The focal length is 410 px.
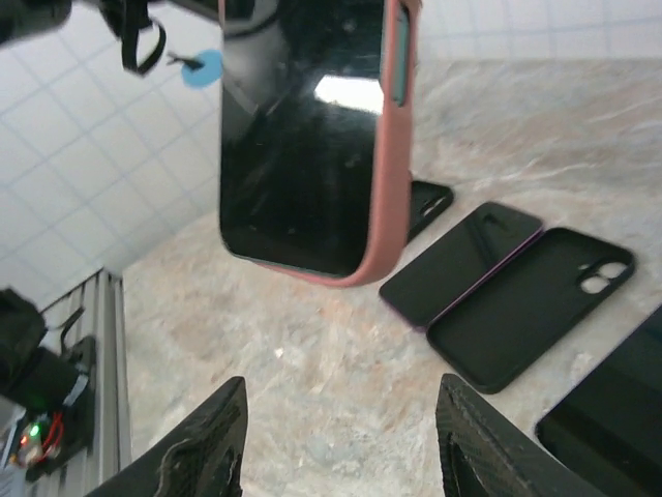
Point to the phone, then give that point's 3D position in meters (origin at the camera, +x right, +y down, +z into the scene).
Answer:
[300,135], at (-0.009, -0.030, 0.106)

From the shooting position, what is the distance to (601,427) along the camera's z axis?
21.9 cm

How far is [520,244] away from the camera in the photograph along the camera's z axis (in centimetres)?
33.4

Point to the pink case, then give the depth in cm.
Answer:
(381, 187), 8.8 cm

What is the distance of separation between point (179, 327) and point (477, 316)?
350 mm

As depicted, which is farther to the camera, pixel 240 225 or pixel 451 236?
pixel 451 236

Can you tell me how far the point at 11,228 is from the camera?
25.72 inches

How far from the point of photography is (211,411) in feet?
0.24

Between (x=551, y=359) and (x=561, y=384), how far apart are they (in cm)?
1.8

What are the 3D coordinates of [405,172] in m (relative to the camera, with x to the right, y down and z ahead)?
(0.016, -0.017, 0.092)

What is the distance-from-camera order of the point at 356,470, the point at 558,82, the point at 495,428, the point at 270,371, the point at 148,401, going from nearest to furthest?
the point at 495,428, the point at 356,470, the point at 270,371, the point at 148,401, the point at 558,82

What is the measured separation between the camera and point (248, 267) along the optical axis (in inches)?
20.47

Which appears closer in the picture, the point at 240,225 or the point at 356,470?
the point at 240,225

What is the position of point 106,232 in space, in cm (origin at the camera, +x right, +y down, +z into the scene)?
(-41.1, -3.0, 72.2)

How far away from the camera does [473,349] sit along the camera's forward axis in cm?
29.1

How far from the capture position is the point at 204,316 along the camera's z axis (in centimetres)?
48.4

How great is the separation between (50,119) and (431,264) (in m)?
0.63

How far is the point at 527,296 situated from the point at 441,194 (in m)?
0.17

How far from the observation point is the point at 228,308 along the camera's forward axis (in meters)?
0.47
